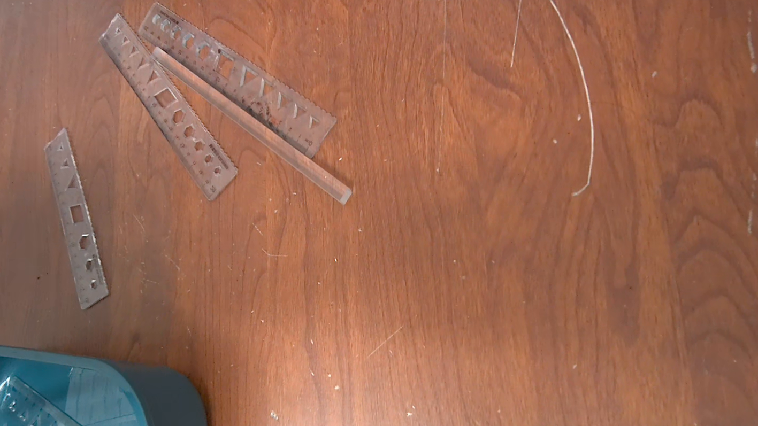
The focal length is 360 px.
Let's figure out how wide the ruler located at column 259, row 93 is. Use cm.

about 3.0 cm

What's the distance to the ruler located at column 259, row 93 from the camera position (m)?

about 0.264 m

